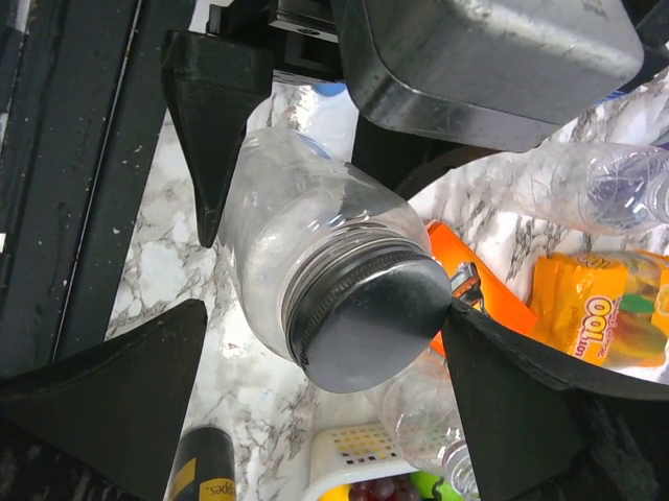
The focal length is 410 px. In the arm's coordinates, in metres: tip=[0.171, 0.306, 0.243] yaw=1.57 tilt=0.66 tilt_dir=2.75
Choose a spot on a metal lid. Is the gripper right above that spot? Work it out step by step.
Metal lid: at (374, 308)
Going straight down, the gripper lands at: (320, 306)
Gap right in the picture: about 0.008 m
Gap up in the picture: about 0.011 m
Picture right, in the arm's axes = (cos(yaw), sin(yaw)) = (cos(1.57), sin(1.57)) = (0.001, 1.000)
Picture up, in the arm's axes = (-sin(yaw), cos(yaw)) = (-1.000, 0.001)
Move = gap right * picture right + gap up * picture up = 0.008 * (0.001, 1.000) + 0.011 * (-1.000, 0.001) = (-0.011, 0.008) m
Goal = tip + move = (0.171, 0.306) + (-0.011, 0.008) = (0.160, 0.314) m
Length of the move = sqrt((-0.011)^2 + 0.008^2) = 0.014 m
Lined up (within 0.02 m)? 0.014 < 0.02, so yes
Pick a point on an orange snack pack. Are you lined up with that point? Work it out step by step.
Orange snack pack: at (475, 284)
Going straight down, the gripper lands at: (320, 306)
Gap right in the picture: about 0.212 m
Gap up in the picture: about -0.088 m, after correcting for the viewing angle (in raw pixels, the point is above the landing spot)
Picture right, in the arm's axes = (cos(yaw), sin(yaw)) = (cos(1.57), sin(1.57)) = (0.001, 1.000)
Picture up, in the arm's axes = (-sin(yaw), cos(yaw)) = (-1.000, 0.001)
Move = gap right * picture right + gap up * picture up = 0.212 * (0.001, 1.000) + (-0.088) * (-1.000, 0.001) = (0.088, 0.212) m
Goal = tip + move = (0.171, 0.306) + (0.088, 0.212) = (0.259, 0.518) m
Length of the move = sqrt(0.088^2 + 0.212^2) = 0.230 m
Lined up (within 0.02 m)? 0.230 >= 0.02, so no
